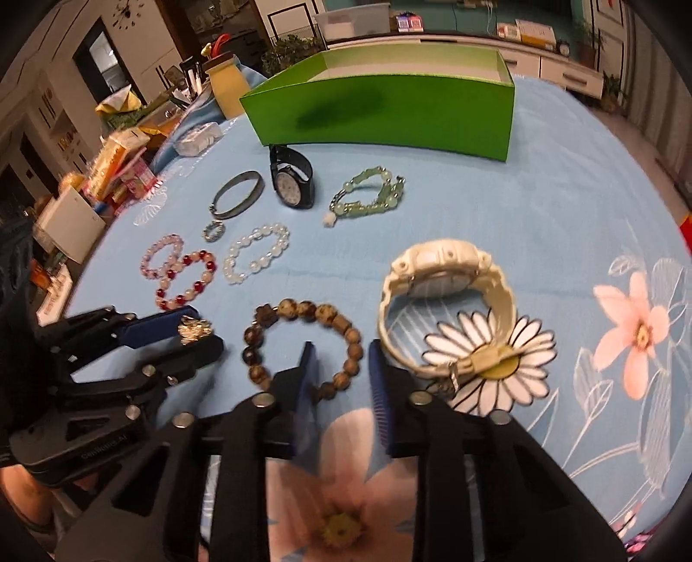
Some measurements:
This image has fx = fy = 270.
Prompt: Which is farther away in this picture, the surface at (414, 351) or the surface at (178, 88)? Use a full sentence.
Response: Of the surface at (414, 351) and the surface at (178, 88), the more distant from the viewpoint is the surface at (178, 88).

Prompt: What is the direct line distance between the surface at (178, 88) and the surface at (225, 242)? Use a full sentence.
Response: The direct distance between the surface at (178, 88) and the surface at (225, 242) works out to 572 millimetres.

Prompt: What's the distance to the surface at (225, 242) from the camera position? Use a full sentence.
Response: Seen from the camera, the surface at (225, 242) lies at a depth of 204 millimetres.

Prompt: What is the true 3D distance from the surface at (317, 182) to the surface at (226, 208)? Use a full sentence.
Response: Measured in 3D, the distance from the surface at (317, 182) to the surface at (226, 208) is 91 millimetres.

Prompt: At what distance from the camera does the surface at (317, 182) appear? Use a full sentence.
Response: Along the camera's viewing axis, the surface at (317, 182) is 216 millimetres out.

